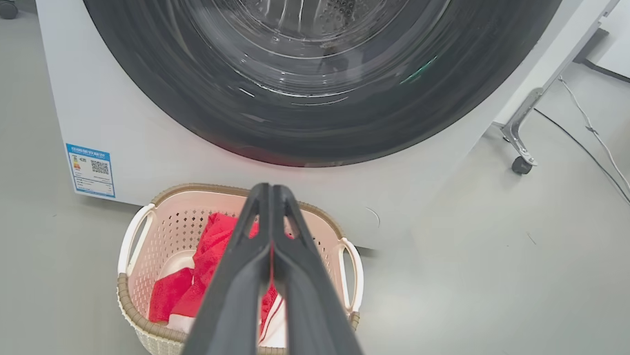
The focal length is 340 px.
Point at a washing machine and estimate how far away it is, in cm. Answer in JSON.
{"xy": [291, 35], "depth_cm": 40.7}
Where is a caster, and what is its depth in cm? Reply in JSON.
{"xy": [5, 7], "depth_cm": 85.5}
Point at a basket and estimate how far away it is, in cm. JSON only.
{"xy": [171, 219], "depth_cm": 48.0}
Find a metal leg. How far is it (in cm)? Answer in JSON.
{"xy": [524, 163], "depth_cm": 111.5}
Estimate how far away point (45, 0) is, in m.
0.365
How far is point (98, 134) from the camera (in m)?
0.490
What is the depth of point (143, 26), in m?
0.361
